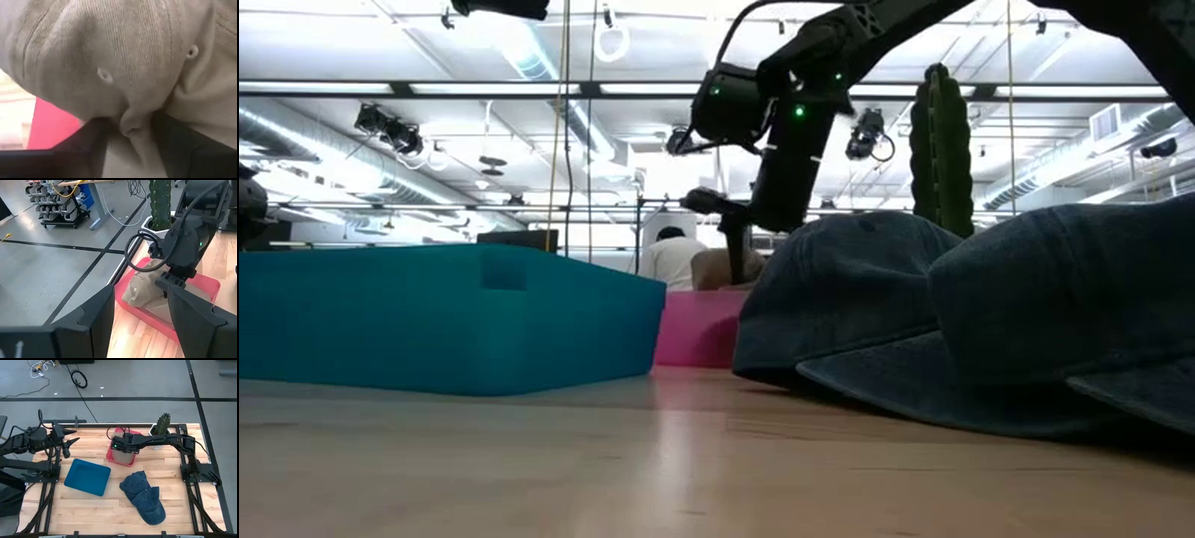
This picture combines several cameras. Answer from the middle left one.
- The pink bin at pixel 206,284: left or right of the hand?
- For the pink bin at pixel 206,284, it's right.
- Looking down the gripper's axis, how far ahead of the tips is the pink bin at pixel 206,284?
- I'd say 13.3 in.
